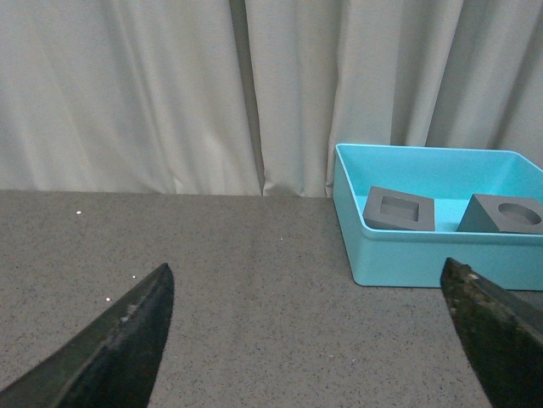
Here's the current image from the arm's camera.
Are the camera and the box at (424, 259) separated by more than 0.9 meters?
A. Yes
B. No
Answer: B. No
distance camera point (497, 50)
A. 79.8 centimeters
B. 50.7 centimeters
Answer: B. 50.7 centimeters
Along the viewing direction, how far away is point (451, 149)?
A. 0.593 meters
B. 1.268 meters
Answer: A. 0.593 meters
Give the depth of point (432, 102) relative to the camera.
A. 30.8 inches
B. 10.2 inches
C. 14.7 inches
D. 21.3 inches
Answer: D. 21.3 inches
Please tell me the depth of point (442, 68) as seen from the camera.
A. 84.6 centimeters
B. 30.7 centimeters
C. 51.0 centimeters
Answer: C. 51.0 centimeters
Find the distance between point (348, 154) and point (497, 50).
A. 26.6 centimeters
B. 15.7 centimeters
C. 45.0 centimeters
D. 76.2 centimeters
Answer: A. 26.6 centimeters
